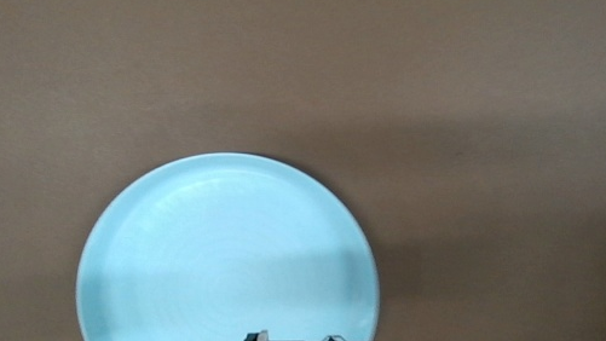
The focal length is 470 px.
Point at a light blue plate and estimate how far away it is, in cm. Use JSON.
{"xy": [220, 248], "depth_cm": 29.8}
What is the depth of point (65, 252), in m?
0.298
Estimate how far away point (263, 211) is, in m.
0.295
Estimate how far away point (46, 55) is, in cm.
28.0
